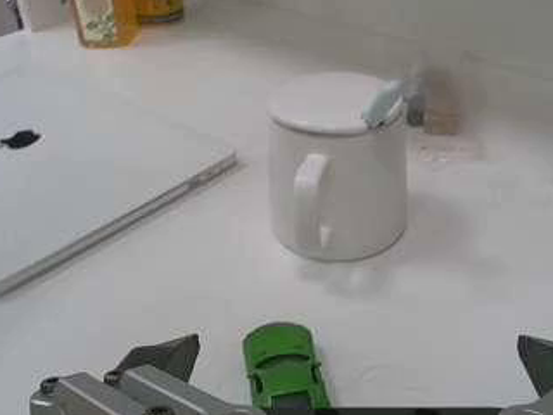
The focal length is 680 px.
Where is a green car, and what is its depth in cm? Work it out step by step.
Pixel: (286, 367)
Edge pixels: (248, 375), (318, 362)
Apparent span = √((318 - 248)² + (375 - 362)²) = 71 px
Real span ≈ 3.5 cm
Distance = focal length · real span / apparent span = 680 · 3.5 / 71 = 33.5 cm
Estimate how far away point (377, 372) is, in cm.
35.8
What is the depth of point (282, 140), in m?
0.403
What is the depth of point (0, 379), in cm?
35.7
